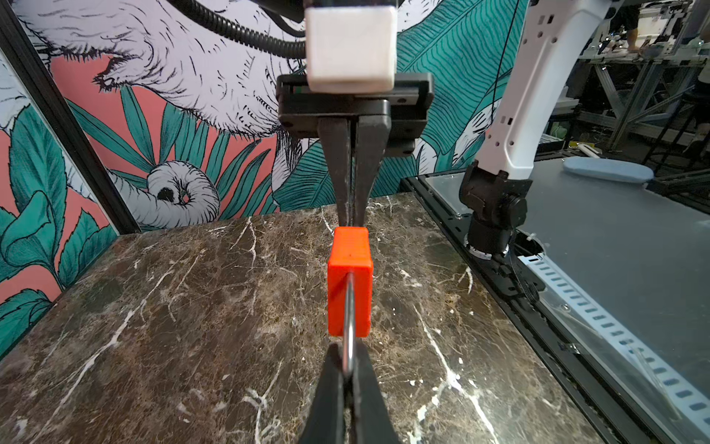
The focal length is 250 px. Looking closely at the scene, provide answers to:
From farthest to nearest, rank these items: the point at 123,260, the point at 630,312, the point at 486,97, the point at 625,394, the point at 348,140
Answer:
the point at 486,97
the point at 123,260
the point at 630,312
the point at 625,394
the point at 348,140

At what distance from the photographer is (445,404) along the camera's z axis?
271 millimetres

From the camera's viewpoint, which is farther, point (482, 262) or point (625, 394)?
point (482, 262)

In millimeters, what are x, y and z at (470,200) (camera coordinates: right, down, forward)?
(193, -20, 389)

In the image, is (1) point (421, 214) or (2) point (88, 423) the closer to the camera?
(2) point (88, 423)

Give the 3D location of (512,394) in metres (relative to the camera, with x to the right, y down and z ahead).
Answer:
(0.182, 0.185, 0.273)

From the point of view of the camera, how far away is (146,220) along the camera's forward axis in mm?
651

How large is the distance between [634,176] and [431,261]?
561 millimetres

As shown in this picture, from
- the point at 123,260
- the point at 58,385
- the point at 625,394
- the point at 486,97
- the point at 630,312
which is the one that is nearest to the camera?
the point at 625,394

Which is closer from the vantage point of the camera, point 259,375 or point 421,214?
point 259,375

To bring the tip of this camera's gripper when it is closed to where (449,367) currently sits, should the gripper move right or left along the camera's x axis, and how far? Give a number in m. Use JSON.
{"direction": "right", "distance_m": 0.123}

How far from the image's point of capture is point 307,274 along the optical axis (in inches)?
17.33

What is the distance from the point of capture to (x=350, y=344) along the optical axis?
83mm

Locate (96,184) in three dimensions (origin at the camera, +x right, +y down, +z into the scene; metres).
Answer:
(-0.570, -0.061, 0.566)

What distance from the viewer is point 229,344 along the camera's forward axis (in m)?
0.344

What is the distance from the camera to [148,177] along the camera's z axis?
1.965 feet

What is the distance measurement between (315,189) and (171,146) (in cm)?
34.8

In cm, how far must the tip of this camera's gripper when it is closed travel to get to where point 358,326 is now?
2.2

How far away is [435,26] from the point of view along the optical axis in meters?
0.546

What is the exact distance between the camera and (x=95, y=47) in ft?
1.542

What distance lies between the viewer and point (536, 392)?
273 millimetres

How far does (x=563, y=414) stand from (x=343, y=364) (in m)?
0.323

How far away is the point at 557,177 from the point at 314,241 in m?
0.643

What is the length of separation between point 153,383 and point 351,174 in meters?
0.361

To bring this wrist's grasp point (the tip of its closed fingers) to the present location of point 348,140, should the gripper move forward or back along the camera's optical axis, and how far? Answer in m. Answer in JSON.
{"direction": "forward", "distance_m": 0.059}

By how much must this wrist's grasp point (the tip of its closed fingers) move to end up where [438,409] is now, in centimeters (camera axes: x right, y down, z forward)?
(9.8, 14.5, 17.3)

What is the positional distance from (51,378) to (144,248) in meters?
0.255
